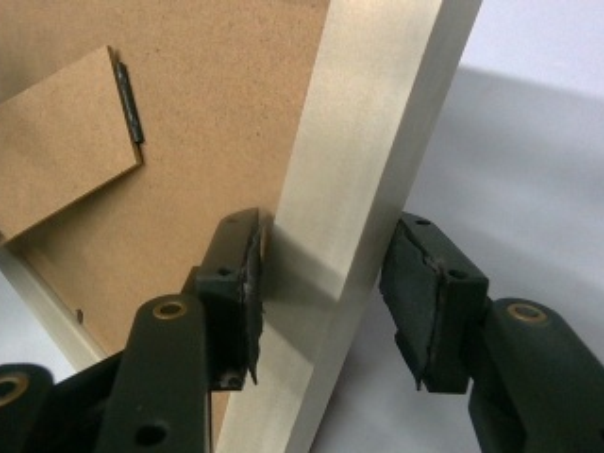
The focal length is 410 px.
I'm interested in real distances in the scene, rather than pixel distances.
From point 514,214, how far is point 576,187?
0.024 metres

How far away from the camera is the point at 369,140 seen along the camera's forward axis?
0.080 m

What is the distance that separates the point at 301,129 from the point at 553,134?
0.132m

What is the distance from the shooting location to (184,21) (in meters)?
0.124

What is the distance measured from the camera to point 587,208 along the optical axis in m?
0.155

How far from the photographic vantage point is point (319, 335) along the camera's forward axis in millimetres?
92

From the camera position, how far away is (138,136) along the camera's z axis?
158 millimetres

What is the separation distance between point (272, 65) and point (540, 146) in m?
0.126

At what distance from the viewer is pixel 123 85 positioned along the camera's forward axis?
0.159 m

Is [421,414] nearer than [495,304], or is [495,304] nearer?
[495,304]

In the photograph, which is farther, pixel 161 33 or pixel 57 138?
pixel 57 138

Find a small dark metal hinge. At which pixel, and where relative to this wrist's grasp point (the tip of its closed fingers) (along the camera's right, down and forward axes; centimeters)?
(129, 100), offset (-7.2, -5.6, 4.6)

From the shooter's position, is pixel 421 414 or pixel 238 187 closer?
pixel 238 187

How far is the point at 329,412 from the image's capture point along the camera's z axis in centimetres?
15.7

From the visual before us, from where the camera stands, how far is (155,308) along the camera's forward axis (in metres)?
0.068

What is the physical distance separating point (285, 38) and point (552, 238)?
0.404ft

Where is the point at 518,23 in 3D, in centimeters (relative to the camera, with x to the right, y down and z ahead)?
(10.2, -9.6, 19.7)

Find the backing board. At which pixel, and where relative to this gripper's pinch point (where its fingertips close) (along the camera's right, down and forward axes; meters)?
(193, 142), offset (-0.039, -0.034, 0.019)

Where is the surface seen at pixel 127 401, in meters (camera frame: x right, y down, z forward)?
(-0.022, 0.022, 0.050)
